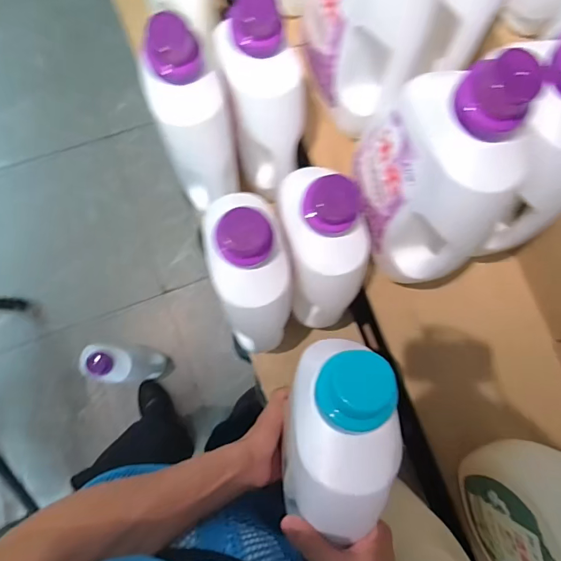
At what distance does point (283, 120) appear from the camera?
1.859ft

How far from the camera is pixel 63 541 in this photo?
328mm

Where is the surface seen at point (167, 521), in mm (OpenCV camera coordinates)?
(-110, 233, 406)

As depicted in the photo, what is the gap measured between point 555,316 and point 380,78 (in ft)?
1.462

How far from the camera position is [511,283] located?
0.694 meters

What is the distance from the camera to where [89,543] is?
0.342 m

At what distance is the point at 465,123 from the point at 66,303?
4.591 feet

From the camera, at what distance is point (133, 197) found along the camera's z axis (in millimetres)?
1484

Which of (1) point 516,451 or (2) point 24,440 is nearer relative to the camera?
(1) point 516,451

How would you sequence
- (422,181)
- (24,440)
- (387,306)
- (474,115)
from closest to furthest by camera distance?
(474,115) → (422,181) → (387,306) → (24,440)

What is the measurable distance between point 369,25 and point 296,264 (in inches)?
11.31

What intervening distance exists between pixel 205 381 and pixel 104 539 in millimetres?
1098

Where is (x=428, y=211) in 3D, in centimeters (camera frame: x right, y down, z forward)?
(16.1, -7.5, 45.5)

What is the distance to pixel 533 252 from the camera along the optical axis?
644 mm

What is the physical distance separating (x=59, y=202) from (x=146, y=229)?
321 mm

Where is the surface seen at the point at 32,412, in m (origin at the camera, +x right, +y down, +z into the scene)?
(-0.817, 0.435, 1.379)

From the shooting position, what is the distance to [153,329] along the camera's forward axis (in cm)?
145.4

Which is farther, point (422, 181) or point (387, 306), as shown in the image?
point (387, 306)

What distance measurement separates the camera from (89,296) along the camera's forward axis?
144.3cm

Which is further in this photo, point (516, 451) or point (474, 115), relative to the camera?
point (516, 451)

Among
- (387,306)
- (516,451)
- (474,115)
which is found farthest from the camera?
(387,306)

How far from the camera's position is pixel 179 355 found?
1.449m

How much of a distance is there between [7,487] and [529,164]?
4.417ft
